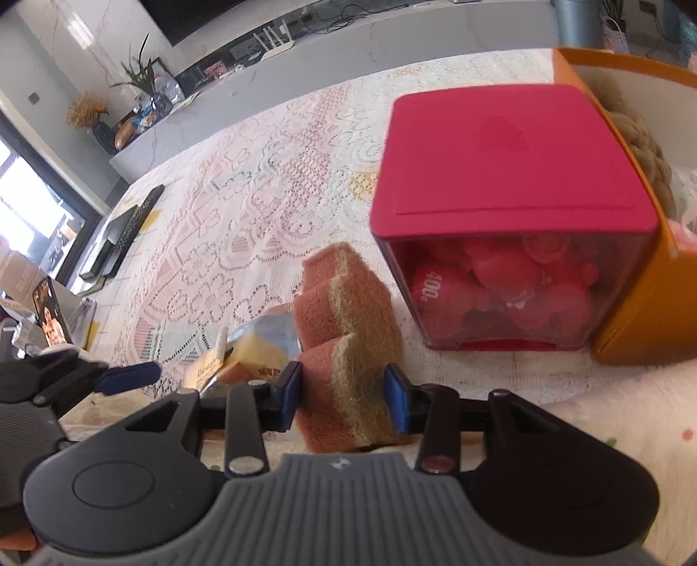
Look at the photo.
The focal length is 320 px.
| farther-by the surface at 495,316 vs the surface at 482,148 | 4 cm |
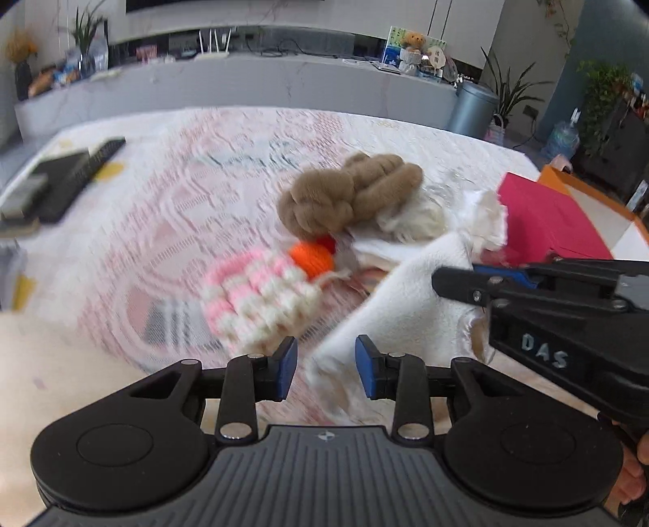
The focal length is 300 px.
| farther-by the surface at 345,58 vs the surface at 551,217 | 129 cm |
